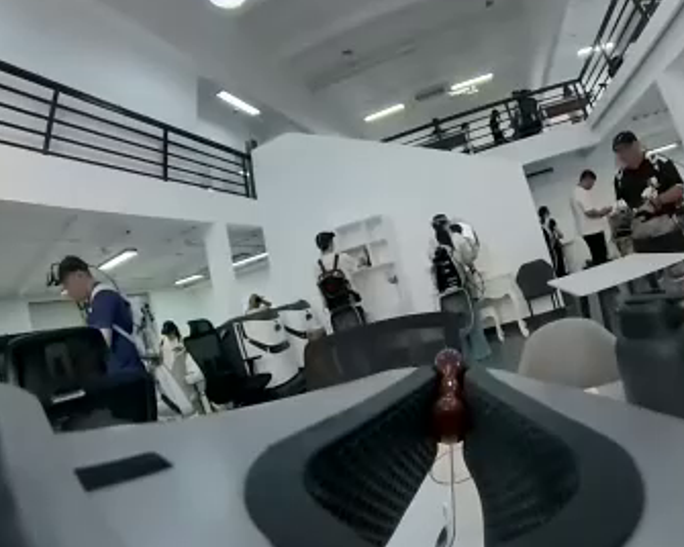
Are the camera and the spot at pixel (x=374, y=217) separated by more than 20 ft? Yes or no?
no
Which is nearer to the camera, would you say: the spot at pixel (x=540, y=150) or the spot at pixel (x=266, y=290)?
spot at pixel (x=540, y=150)
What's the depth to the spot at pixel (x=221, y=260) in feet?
13.6
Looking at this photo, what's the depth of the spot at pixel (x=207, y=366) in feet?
10.0
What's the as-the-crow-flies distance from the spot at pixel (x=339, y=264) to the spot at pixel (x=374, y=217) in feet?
3.0
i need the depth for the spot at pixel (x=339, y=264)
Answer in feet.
10.8
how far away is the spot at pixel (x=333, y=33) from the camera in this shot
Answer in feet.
17.4
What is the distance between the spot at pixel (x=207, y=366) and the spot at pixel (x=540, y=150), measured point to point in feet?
17.4
